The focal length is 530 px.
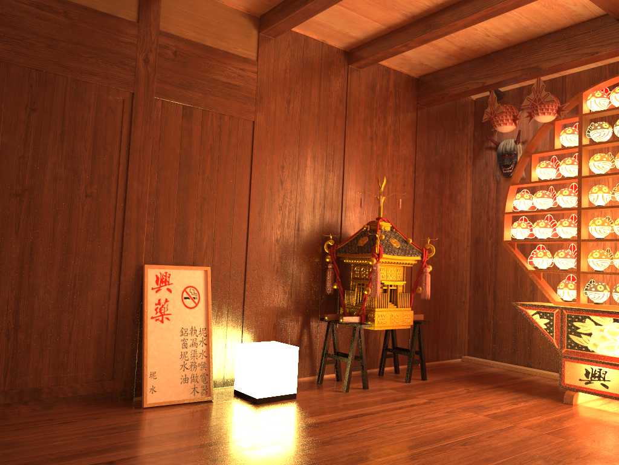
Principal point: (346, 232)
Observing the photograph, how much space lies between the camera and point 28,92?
2.80 m

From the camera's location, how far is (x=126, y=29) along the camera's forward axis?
3.12 metres

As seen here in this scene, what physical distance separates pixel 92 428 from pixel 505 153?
3860 mm

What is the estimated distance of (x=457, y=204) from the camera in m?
5.05

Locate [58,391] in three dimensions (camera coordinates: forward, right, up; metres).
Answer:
(2.85, -1.54, -0.84)

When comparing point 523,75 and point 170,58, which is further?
point 523,75

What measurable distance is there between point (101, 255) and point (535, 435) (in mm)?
2543

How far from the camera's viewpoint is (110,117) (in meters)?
3.06

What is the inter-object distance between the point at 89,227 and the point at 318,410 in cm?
165

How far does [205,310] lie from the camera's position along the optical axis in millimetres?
3277

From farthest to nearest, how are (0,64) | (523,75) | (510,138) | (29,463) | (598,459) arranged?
(510,138) > (523,75) > (0,64) > (598,459) > (29,463)

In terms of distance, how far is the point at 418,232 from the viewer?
15.3 ft

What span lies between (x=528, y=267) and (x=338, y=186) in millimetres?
1558

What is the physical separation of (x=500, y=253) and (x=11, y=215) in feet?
12.5

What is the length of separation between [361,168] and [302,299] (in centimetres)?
116

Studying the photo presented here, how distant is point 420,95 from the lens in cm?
470

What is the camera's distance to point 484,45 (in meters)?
4.02

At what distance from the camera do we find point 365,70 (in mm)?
4334

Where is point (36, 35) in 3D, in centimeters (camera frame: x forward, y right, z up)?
(282, -164, 104)

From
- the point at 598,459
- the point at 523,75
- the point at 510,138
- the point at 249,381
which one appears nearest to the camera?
the point at 598,459

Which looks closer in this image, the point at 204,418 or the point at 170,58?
the point at 204,418

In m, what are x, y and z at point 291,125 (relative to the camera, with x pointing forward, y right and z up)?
(3.86, -0.40, 0.78)

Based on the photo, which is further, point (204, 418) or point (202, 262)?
point (202, 262)
